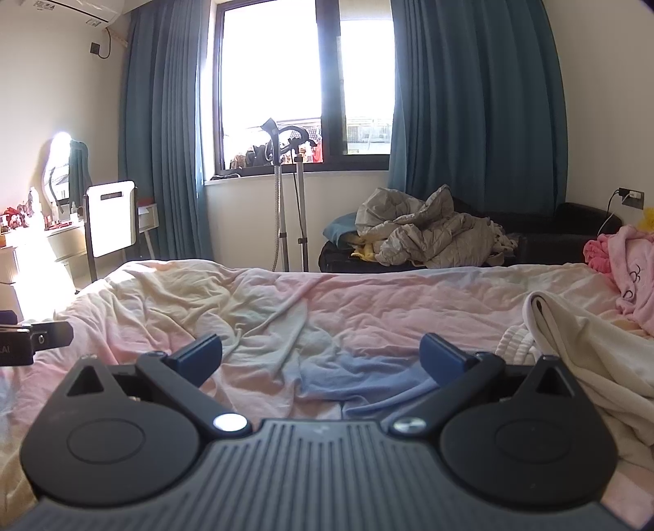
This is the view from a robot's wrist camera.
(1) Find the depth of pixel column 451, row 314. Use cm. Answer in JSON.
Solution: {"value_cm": 52.3}
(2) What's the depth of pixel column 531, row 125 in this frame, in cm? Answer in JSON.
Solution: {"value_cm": 142.2}
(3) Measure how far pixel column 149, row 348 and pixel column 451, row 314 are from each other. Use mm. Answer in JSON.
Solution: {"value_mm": 521}
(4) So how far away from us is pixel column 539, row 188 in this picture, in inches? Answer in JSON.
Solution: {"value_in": 60.6}
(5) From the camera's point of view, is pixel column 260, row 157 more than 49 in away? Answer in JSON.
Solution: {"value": true}
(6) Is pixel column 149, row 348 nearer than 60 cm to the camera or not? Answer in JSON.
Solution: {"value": true}
